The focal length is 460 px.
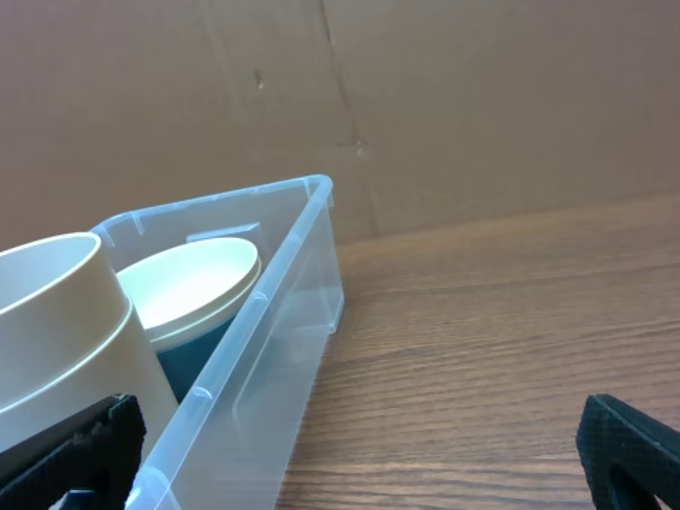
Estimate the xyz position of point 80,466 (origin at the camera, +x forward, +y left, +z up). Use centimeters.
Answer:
(7.7, 4.3, -3.5)

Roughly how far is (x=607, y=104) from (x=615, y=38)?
0.069 metres

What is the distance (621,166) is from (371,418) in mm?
440

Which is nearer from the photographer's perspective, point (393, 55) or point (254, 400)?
point (254, 400)

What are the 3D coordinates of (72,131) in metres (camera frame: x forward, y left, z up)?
(0.662, 0.380, 0.177)

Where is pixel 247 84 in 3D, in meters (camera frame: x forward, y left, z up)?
(0.585, 0.117, 0.217)

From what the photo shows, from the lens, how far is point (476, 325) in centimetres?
41.6

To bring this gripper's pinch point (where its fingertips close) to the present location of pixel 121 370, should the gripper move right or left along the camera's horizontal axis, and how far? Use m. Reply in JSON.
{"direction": "left", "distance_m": 0.092}

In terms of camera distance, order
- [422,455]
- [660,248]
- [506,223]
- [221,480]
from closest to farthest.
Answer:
[221,480]
[422,455]
[660,248]
[506,223]

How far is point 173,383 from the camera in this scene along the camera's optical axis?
384 mm

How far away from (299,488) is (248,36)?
1.634ft

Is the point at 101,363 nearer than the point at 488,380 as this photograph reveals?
Yes

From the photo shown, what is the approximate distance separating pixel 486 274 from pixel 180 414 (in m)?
0.371

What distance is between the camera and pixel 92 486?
83mm

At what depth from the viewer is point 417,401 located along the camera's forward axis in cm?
35.1

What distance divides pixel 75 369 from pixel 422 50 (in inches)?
19.43

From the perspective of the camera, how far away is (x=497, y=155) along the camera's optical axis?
22.31 inches

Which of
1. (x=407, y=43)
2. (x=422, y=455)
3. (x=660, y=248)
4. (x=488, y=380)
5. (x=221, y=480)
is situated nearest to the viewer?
(x=221, y=480)

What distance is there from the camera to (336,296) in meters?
0.487

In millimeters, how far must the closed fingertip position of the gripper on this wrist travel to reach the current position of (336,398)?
293

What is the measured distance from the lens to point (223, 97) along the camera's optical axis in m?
0.598

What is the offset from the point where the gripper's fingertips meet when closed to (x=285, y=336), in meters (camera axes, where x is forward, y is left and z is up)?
(0.219, 0.040, -0.021)

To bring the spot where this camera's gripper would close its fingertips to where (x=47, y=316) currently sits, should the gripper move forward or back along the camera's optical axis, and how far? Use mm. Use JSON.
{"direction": "forward", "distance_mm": 70}

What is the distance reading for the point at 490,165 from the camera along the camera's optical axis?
0.574 meters

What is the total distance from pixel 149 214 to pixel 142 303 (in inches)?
4.50

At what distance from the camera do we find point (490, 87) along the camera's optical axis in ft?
1.747

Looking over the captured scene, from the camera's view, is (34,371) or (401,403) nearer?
(34,371)
